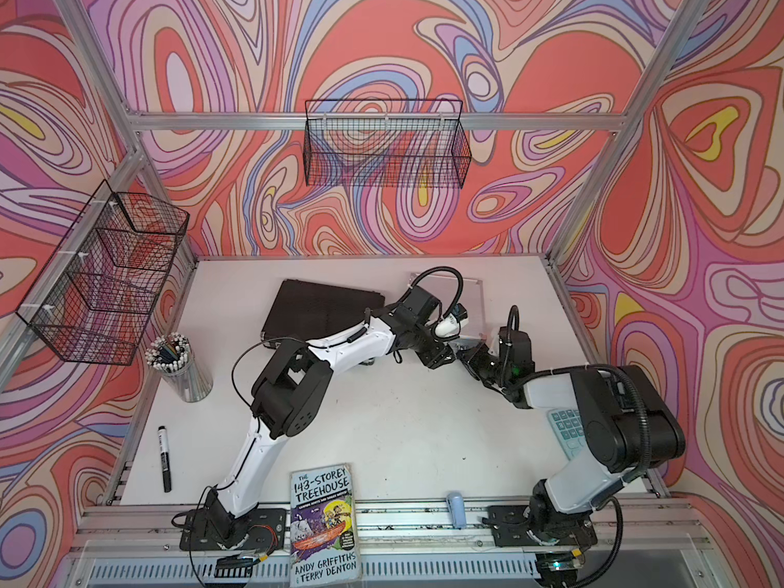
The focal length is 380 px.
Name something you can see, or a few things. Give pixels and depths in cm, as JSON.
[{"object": "silver pencil cup", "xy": [176, 362], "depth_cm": 79.0}]
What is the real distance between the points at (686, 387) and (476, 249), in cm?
64.6
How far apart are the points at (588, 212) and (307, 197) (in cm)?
81.2
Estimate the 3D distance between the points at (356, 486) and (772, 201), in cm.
88.8
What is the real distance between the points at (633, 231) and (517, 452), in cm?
58.5
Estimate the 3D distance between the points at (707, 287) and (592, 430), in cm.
44.6
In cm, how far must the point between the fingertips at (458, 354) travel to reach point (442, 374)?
6.9
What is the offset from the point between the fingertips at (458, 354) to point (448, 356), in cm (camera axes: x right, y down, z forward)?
-6.2, -2.1, -15.2
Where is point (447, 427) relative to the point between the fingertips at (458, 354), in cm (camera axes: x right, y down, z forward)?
-5.1, 15.3, -10.1
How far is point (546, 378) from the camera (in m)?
0.655
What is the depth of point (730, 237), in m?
0.668
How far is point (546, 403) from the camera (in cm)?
65.7
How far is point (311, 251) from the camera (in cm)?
124.9
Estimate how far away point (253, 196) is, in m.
1.089
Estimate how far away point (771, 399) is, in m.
0.609
